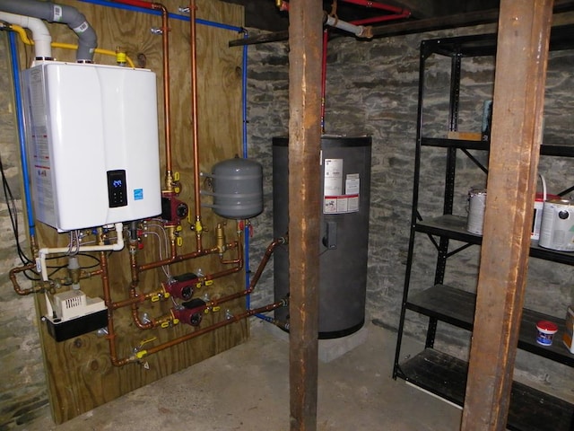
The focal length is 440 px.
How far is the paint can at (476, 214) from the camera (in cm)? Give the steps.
Edge pixels: (477, 188), (473, 234)
True size ≈ 23.3 cm
Apparent size = √((477 − 473)² + (234 − 188)²) = 46 px
Distance from the camera = focal length × true size ÷ apparent size = 440 × 23.3 ÷ 46 = 222.9 cm
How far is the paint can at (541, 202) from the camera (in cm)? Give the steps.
Edge pixels: (543, 175), (533, 241)
True size ≈ 31.2 cm
Apparent size = √((543 − 533)² + (241 − 175)²) = 67 px
Distance from the camera = focal length × true size ÷ apparent size = 440 × 31.2 ÷ 67 = 204.9 cm
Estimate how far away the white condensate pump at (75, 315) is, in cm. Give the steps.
Edge pixels: (43, 320), (104, 301)
True size ≈ 31.3 cm
Apparent size = √((104 − 43)² + (320 − 301)²) = 64 px
Distance from the camera = focal length × true size ÷ apparent size = 440 × 31.3 ÷ 64 = 215.2 cm
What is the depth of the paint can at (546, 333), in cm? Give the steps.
Edge pixels: (546, 320), (546, 346)
True size ≈ 12.2 cm
Apparent size = 346 − 320 = 26 px
Distance from the camera = focal length × true size ÷ apparent size = 440 × 12.2 ÷ 26 = 206.5 cm
